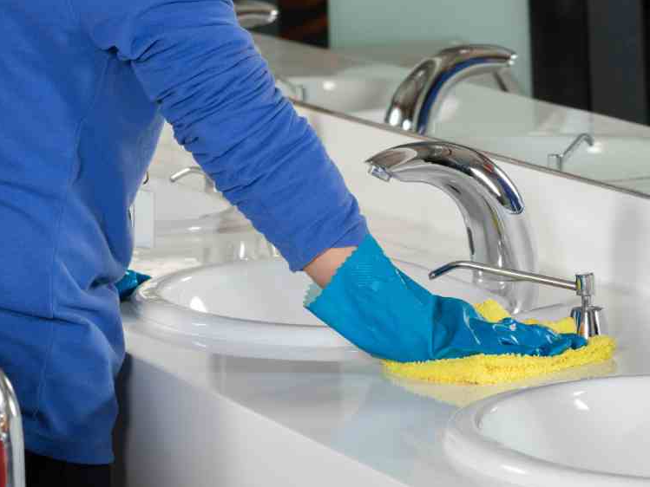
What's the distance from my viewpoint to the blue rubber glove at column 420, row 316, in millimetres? approx. 2796 millimetres
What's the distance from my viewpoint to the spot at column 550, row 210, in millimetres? approx. 3355 millimetres
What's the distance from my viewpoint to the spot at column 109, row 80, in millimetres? approx. 2821 millimetres
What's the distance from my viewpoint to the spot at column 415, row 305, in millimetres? approx. 2793 millimetres
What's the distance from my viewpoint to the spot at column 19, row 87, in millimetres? approx. 2807 millimetres
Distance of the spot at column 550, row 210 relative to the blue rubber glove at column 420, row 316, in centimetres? approx. 62.7 centimetres
